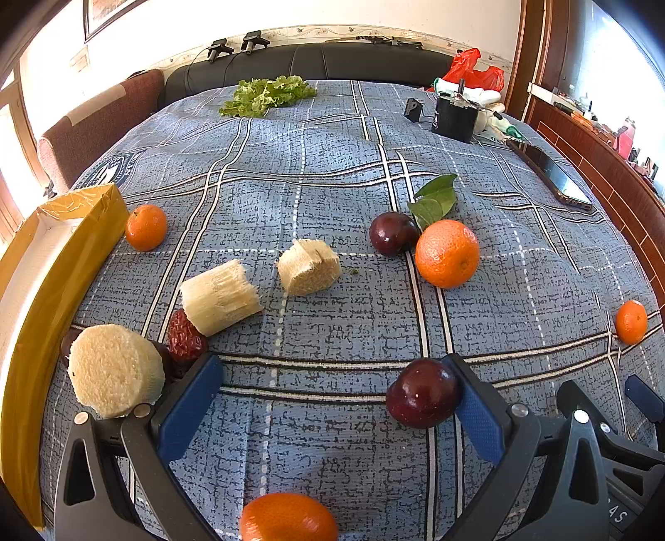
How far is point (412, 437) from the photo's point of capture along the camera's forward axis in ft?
0.297

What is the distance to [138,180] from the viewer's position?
0.716 feet

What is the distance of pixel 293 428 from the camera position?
93 mm

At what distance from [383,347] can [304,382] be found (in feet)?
0.131

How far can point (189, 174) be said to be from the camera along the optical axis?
0.202 meters

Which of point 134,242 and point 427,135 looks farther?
point 427,135

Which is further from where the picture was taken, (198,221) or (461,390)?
(198,221)

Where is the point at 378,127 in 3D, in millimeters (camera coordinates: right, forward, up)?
(54, 252, 174)

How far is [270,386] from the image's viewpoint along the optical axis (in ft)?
0.342

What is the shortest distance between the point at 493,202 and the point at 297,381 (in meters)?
0.210

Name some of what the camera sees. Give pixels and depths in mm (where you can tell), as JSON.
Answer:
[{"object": "dark plum", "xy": [423, 393], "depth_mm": 80}, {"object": "yellow box", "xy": [62, 266]}]

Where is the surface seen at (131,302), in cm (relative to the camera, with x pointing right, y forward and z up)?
(-12.9, 12.8, -1.5)

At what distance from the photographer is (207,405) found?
0.087 meters

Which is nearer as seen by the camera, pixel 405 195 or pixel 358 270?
pixel 358 270

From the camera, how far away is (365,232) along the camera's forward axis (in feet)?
0.526

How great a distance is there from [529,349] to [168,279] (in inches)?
8.75

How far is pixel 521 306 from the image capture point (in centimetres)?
12.7

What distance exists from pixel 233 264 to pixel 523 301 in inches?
6.67
